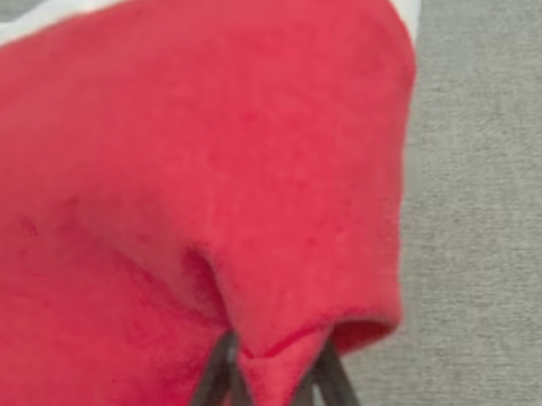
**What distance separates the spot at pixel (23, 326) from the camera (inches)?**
4.6 in

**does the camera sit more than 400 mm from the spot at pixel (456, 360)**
no

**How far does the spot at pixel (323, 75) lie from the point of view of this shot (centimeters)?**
10.7 cm

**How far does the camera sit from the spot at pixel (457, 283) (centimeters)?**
21.6 cm

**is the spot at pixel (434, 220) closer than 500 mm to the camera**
yes

